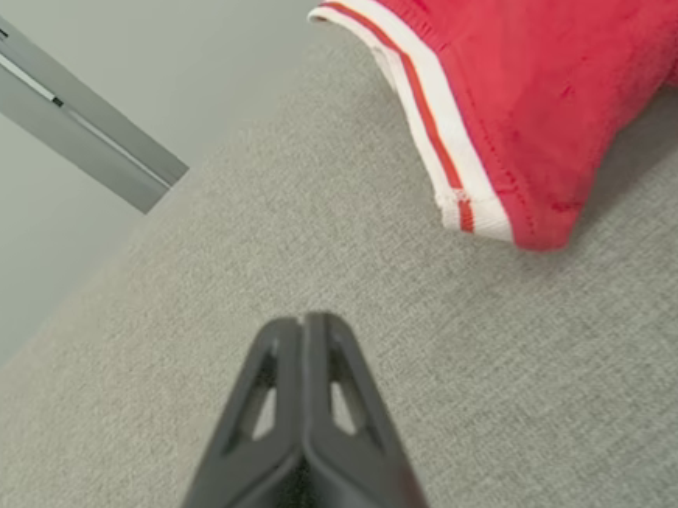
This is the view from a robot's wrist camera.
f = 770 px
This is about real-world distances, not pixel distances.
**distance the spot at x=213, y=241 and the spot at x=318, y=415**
roughly 29.0 centimetres

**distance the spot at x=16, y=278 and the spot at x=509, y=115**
roughly 74.8 centimetres

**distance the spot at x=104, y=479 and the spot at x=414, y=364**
roughly 15.3 centimetres

